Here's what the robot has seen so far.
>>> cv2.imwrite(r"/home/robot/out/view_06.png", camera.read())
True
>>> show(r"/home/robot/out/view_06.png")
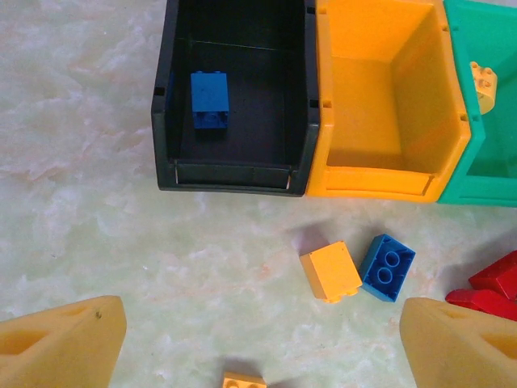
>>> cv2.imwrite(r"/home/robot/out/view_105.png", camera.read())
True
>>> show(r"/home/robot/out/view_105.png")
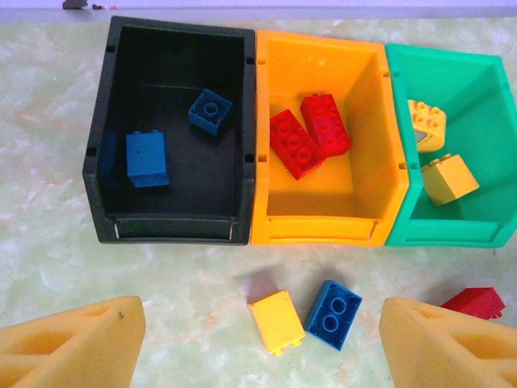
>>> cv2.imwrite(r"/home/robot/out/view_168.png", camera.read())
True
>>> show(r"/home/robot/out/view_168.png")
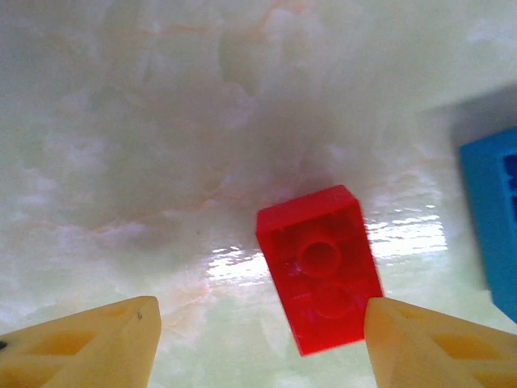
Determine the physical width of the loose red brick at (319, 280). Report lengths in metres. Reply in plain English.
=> Around 0.032 meters, I'd say.
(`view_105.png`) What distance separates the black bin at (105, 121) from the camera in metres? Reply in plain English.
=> That's 0.233 meters.
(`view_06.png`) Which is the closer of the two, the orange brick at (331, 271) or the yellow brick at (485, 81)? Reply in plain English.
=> The orange brick is the nearer one.
